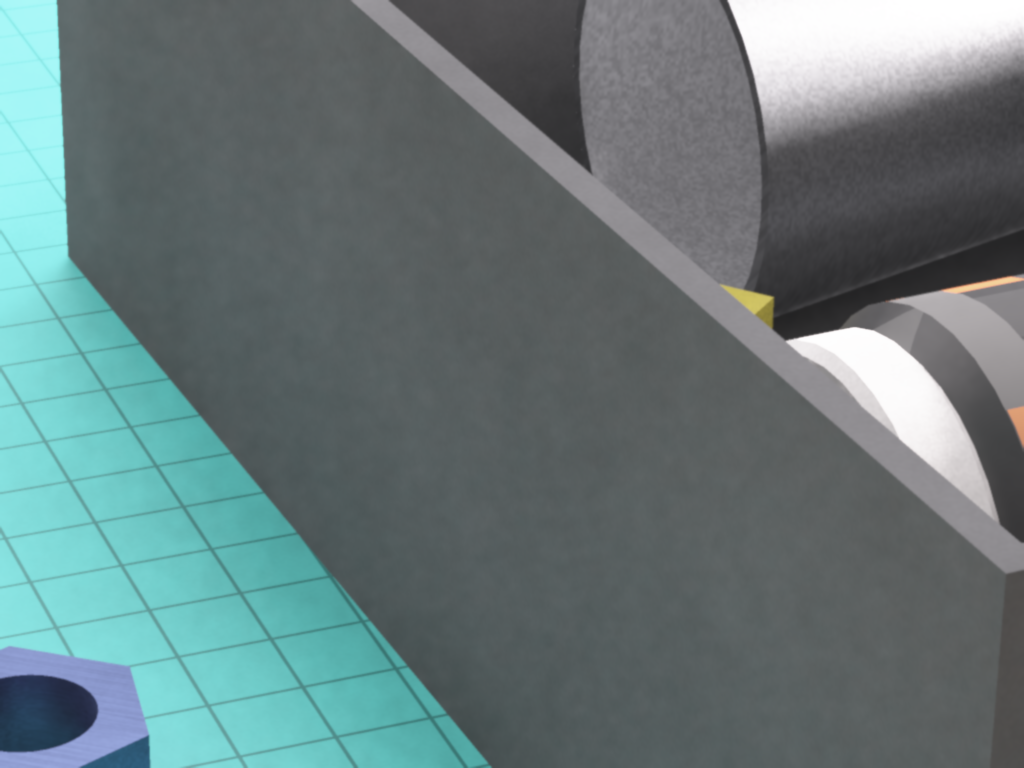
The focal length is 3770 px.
Of the point at (x=810, y=318) and the point at (x=718, y=436), the one sitting further away is the point at (x=810, y=318).
Of the two, the point at (x=886, y=719) and the point at (x=463, y=206), the one nearest the camera is the point at (x=886, y=719).
From the viewpoint of this photo, the point at (x=724, y=345) is 53.8 centimeters away.
In this image, the depth of the point at (x=1014, y=435) is roughly 60.4 centimeters.
